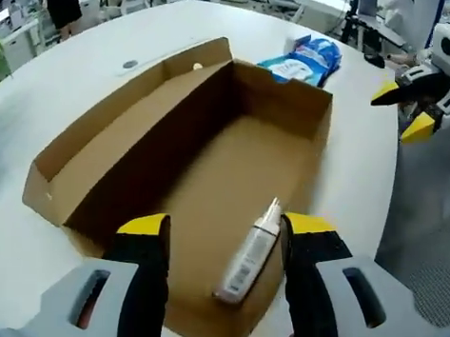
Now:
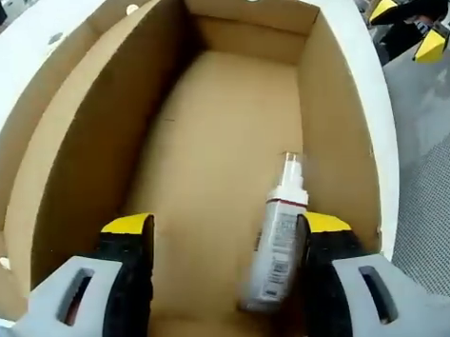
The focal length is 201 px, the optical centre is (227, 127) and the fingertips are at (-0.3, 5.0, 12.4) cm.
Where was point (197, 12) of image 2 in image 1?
[241, 85]
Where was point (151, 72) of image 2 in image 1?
[200, 124]
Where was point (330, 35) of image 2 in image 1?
[331, 121]
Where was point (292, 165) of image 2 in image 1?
[275, 207]
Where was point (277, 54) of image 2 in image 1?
[296, 128]
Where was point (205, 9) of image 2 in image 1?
[247, 83]
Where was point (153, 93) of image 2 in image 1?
[197, 139]
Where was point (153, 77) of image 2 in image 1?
[200, 128]
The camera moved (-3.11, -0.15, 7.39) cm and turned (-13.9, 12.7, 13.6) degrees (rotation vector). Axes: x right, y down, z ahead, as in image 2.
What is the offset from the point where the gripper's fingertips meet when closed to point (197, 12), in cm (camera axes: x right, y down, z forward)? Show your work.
Match in image 1: (241, 85)
Lens distortion: too large to triangulate
Depth by eye ≈ 19.4 cm
Right of the camera ≈ -3.3 cm
Down from the camera ≈ -12.6 cm
Offset = (right, down, depth) − fingertips = (-3.3, -12.6, 19.4) − (-0.3, 5.0, 12.4) = (-3.0, -17.6, 7.0) cm
Between the fingers? no
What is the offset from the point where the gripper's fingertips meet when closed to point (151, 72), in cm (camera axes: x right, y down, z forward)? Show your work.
Match in image 1: (200, 124)
Lens distortion: too large to triangulate
Depth by eye ≈ 16.5 cm
Right of the camera ≈ -6.7 cm
Down from the camera ≈ -4.9 cm
Offset = (right, down, depth) − fingertips = (-6.7, -4.9, 16.5) − (-0.3, 5.0, 12.4) = (-6.4, -9.9, 4.1) cm
Between the fingers? no
